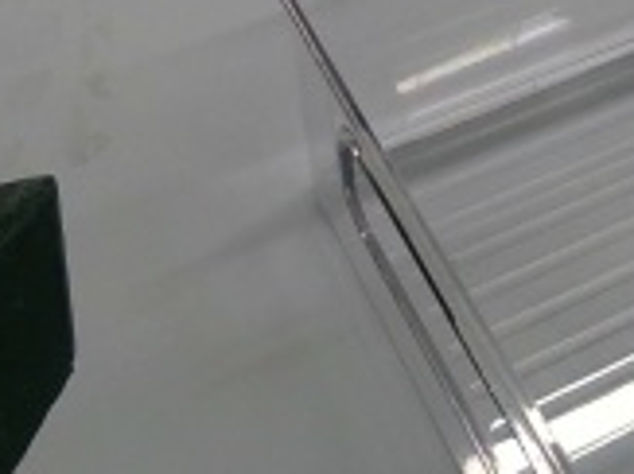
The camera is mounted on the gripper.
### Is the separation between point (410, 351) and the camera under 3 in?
Nope

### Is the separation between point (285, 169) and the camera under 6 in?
Nope

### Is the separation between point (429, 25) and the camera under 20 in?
Yep

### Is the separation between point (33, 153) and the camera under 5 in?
Nope

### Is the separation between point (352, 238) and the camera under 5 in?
Nope

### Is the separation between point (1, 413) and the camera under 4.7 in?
Yep

